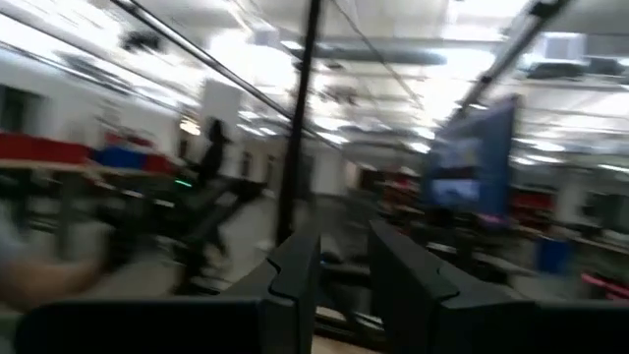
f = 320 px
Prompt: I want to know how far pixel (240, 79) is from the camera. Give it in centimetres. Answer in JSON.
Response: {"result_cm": 439.1}

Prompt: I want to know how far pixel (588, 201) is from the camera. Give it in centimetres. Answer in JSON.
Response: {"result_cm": 385.3}

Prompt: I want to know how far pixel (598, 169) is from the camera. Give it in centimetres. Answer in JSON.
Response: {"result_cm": 405.4}

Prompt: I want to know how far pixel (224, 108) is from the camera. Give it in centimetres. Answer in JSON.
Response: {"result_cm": 368.9}

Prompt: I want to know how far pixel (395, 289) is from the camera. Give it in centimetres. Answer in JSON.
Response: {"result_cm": 7.8}

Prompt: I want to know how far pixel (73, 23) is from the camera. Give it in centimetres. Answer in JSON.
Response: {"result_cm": 363.6}

